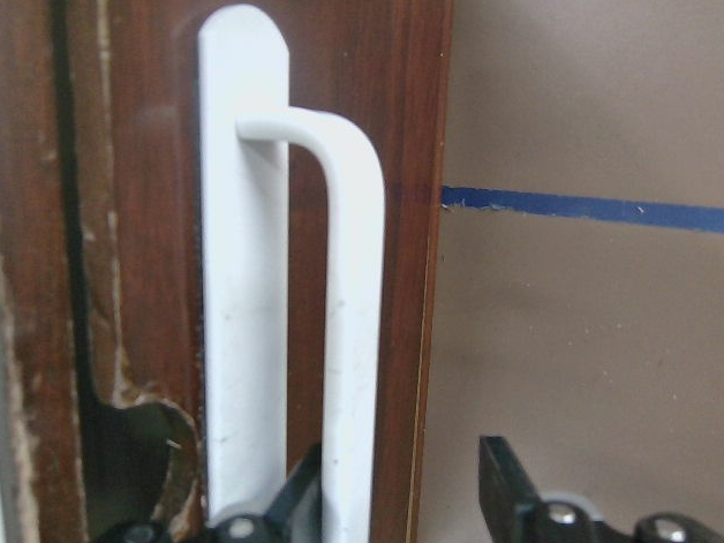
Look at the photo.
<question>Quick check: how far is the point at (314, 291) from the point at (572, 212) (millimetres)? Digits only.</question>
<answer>139</answer>
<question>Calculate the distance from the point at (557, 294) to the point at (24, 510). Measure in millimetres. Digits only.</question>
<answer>219</answer>
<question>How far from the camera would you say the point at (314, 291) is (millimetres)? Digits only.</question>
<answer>164</answer>
